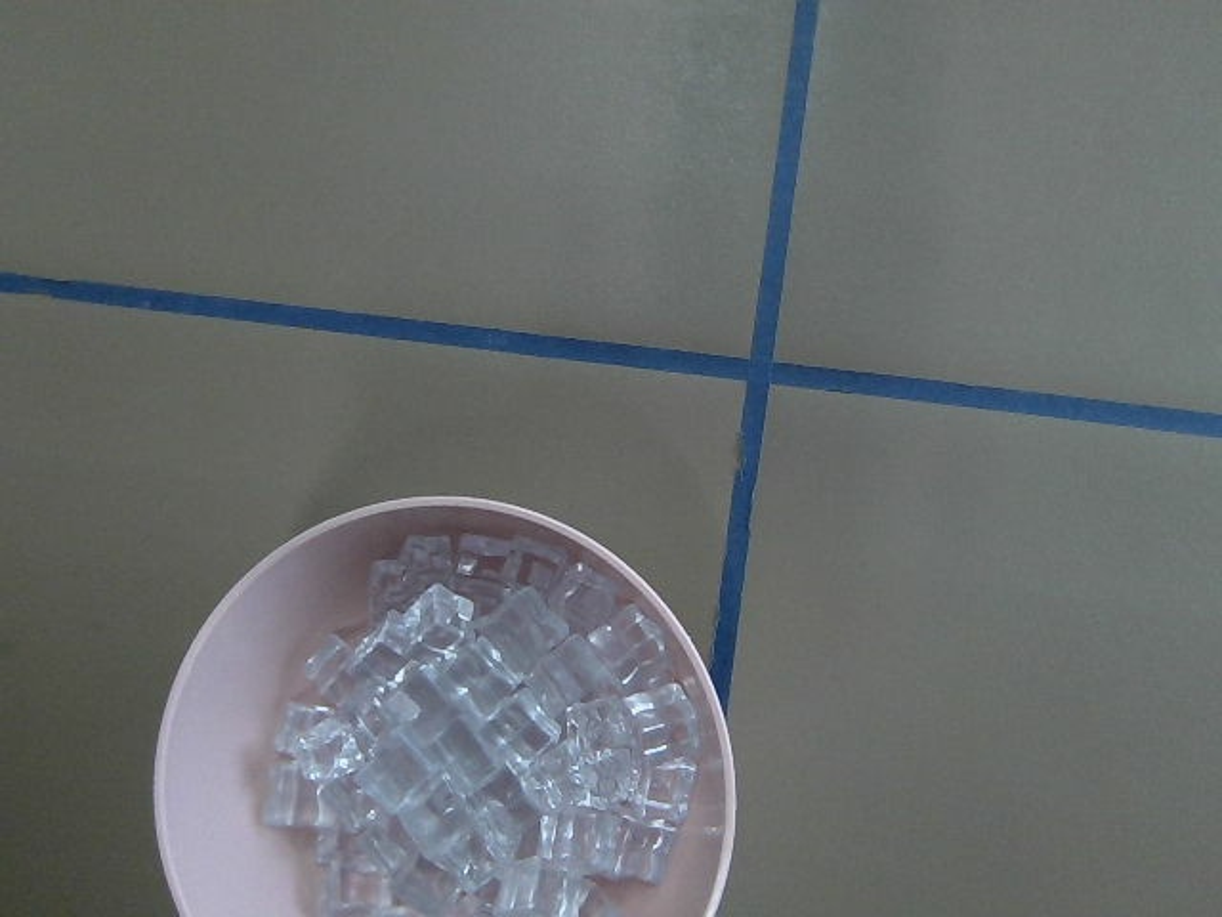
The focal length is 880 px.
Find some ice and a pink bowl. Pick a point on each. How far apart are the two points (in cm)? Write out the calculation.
Ice: pixel (524, 629), depth ≈ 33.7 cm
Pink bowl: pixel (231, 868), depth ≈ 33.1 cm
Offset across the image ≈ 14.0 cm
Depth offset = 33.7 - 33.1 = 0.6 cm
Total distance = √(offset across the image² + depth offset²) = √(14.0² + 0.6²) = 14.0 cm
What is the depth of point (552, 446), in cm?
40.2
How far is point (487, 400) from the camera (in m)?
0.405
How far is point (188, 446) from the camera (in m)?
0.414
